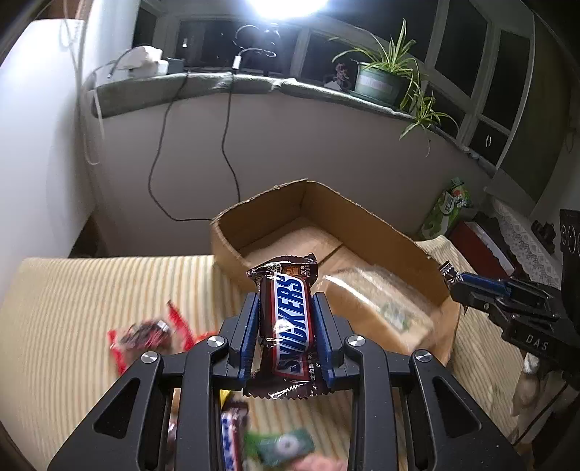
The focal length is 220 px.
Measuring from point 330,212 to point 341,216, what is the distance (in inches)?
0.69

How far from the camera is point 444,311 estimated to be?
0.680ft

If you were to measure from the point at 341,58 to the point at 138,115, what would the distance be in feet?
3.500

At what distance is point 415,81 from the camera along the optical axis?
417 millimetres

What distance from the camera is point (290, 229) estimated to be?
313mm

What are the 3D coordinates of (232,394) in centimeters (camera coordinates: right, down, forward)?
(-4.6, 12.8, 14.3)

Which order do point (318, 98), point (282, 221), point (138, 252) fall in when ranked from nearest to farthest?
point (282, 221)
point (318, 98)
point (138, 252)

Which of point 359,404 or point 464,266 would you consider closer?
point 359,404

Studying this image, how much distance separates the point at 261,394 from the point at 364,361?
0.049 meters

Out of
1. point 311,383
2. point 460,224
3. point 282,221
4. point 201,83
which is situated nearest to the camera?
point 311,383

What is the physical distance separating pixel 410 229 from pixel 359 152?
18.68 inches

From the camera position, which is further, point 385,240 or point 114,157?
point 114,157

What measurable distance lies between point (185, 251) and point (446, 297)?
2.102 feet

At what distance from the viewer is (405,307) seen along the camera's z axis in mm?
190

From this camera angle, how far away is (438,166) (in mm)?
642

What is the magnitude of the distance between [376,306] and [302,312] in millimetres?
100

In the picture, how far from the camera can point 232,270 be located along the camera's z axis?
0.211 meters

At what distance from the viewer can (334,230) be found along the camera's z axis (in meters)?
0.315

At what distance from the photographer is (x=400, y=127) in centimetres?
52.2

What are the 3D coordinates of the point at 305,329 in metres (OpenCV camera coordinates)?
(0.007, 0.042, 0.095)

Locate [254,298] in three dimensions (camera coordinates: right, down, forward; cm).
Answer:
(-1.8, 3.2, 11.0)

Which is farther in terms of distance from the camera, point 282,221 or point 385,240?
point 282,221

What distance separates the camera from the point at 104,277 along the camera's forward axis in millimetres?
189
